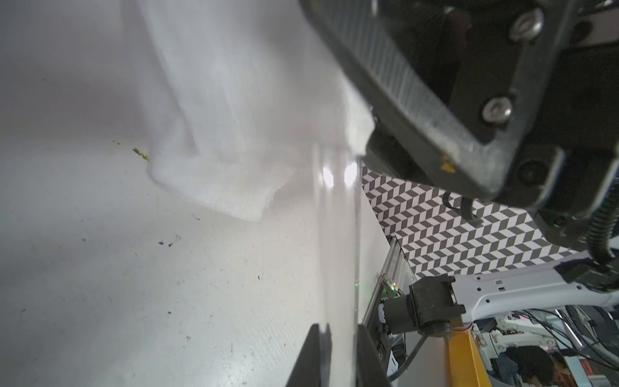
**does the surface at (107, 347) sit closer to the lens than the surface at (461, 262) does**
Yes

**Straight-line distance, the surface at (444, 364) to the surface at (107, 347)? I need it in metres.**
0.743 m

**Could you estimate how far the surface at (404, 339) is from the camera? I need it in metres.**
0.468 m

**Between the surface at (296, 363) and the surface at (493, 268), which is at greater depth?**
The surface at (493, 268)

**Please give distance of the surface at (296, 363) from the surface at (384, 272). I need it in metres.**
0.516 m

